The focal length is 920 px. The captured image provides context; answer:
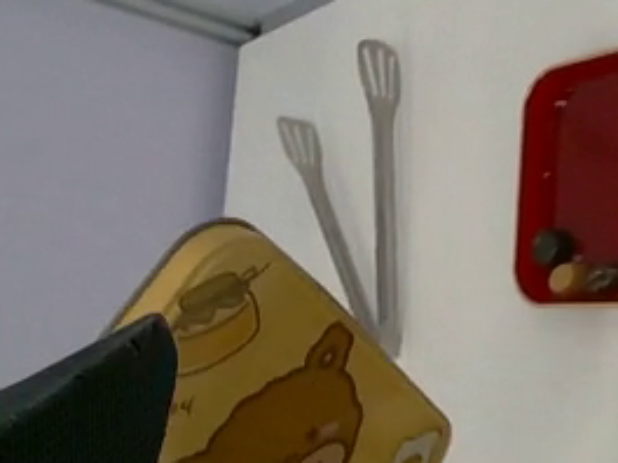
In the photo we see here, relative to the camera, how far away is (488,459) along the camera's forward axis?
0.632 meters

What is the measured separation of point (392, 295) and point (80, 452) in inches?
24.86

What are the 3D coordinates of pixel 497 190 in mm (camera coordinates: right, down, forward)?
(140, -30, 667)

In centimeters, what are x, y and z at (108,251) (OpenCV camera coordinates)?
(-19.9, 2.0, 98.2)

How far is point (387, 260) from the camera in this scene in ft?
2.458

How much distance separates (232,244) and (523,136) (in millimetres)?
478

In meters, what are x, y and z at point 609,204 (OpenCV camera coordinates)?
(0.195, -0.017, 0.575)

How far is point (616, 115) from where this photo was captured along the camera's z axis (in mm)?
581

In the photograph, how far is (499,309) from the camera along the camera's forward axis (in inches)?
25.42

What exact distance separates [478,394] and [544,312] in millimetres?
83

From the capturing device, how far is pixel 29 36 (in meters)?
0.956

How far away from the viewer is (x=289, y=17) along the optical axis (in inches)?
38.84

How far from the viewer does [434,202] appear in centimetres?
72.5

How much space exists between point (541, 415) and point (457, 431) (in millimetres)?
83

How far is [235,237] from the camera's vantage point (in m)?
0.183

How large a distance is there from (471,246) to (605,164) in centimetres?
13.3

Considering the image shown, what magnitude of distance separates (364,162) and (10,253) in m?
0.357

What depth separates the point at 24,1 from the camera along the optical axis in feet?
3.136
